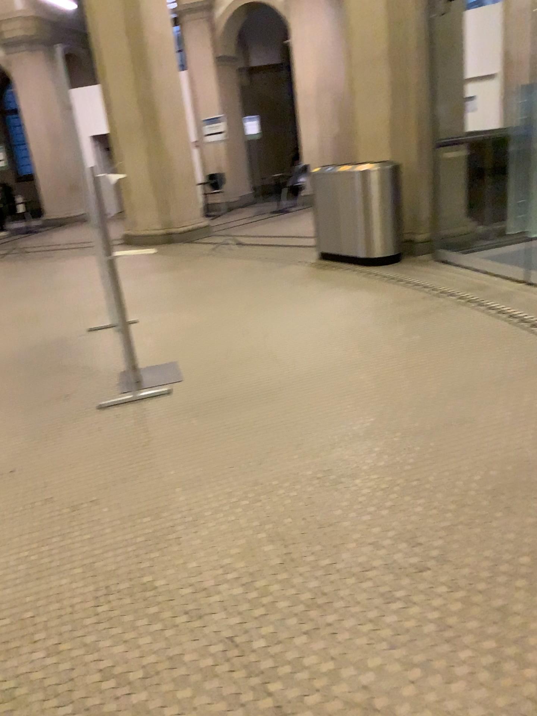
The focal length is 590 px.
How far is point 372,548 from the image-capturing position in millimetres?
2070

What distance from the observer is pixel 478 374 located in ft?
11.1

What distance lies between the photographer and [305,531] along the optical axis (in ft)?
7.23

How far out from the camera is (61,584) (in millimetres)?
2080

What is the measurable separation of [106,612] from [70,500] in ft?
2.54

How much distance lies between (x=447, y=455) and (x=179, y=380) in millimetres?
1827

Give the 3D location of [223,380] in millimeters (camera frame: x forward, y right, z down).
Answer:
(3717, -272, 189)

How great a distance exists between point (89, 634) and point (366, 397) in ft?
6.22

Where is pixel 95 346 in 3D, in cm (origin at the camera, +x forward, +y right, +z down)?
(471, -137, -3)

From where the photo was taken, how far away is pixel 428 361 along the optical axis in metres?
3.66

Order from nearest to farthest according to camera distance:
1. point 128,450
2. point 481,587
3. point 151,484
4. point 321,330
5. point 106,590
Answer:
point 481,587 → point 106,590 → point 151,484 → point 128,450 → point 321,330

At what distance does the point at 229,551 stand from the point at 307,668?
586mm

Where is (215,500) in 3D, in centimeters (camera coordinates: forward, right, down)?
(247, -22, 63)

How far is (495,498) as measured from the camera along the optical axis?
7.43 feet

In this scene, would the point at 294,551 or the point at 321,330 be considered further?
the point at 321,330

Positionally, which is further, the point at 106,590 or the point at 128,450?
the point at 128,450

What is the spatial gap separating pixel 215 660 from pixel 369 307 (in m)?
3.54

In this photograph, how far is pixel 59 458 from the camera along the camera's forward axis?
9.72 feet

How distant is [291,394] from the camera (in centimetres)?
340

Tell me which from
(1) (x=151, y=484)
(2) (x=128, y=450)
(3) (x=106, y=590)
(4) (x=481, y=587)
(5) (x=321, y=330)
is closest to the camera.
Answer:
(4) (x=481, y=587)

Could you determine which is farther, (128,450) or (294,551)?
(128,450)

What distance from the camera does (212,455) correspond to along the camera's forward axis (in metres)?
2.83

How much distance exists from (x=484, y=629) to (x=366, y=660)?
352mm
